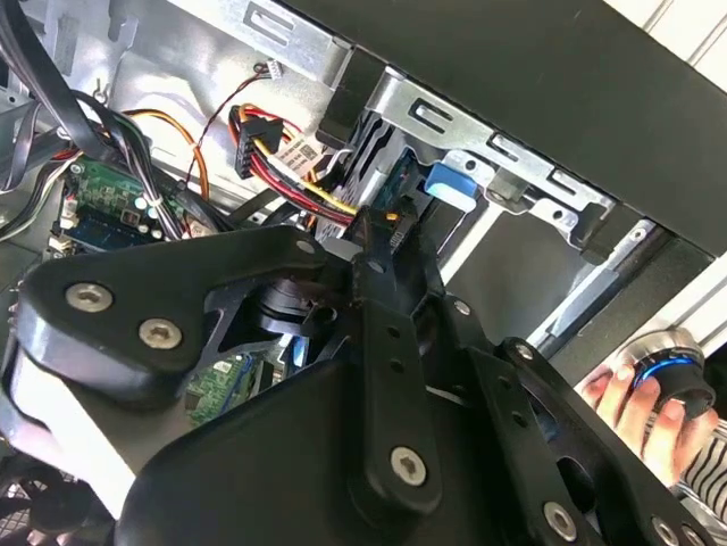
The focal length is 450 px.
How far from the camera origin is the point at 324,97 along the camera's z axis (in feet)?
0.92

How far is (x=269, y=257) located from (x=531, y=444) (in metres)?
0.06

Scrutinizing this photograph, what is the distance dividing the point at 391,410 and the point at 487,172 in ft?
0.31

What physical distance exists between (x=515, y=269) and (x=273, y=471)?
0.19 metres

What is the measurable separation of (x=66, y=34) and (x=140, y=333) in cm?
20.7

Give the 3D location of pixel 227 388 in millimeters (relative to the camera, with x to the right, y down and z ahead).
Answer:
(-117, 103, 393)

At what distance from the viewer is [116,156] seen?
8.30 inches

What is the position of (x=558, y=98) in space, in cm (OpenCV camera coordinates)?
(5.1, -4.4, 11.5)

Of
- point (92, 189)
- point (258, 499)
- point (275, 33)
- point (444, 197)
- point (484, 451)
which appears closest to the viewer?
point (258, 499)

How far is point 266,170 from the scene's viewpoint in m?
0.16

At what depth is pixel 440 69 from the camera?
0.365 feet

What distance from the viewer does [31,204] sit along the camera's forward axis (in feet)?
0.96

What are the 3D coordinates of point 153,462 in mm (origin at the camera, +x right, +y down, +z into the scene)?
(-26, 24, 56)

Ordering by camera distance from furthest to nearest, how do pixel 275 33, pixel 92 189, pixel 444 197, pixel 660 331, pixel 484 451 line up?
1. pixel 660 331
2. pixel 92 189
3. pixel 444 197
4. pixel 275 33
5. pixel 484 451

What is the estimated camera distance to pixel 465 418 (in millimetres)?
87

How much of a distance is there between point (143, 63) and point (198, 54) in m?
0.03

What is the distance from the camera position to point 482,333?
0.12 meters

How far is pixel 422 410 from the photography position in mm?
74

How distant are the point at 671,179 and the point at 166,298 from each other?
135mm

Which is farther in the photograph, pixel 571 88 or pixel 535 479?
pixel 571 88

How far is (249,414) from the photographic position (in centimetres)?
6.8

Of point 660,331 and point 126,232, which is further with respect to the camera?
point 660,331

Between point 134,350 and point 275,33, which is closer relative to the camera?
point 134,350
